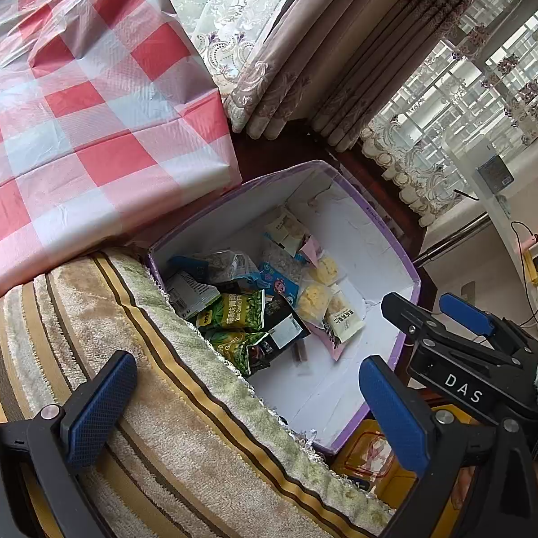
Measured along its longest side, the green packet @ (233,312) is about 6.4 cm.
